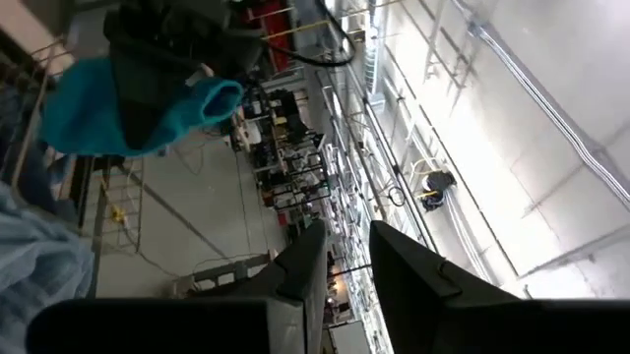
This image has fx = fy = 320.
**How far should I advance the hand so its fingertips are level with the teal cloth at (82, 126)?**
14 cm forward.

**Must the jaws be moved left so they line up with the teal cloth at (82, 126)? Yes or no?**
Yes.

